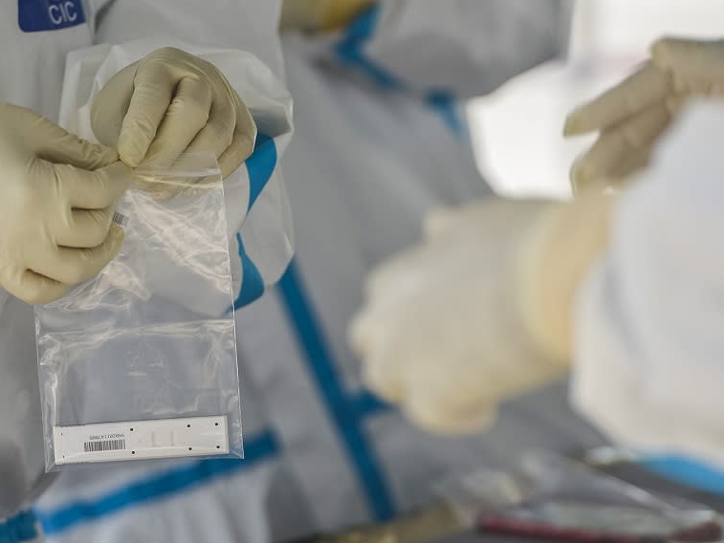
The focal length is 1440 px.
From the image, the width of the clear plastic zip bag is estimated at 12 centimetres.
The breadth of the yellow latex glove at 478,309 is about 9 centimetres.
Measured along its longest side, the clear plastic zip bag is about 18 centimetres.
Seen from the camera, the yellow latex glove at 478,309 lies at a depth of 67 centimetres.
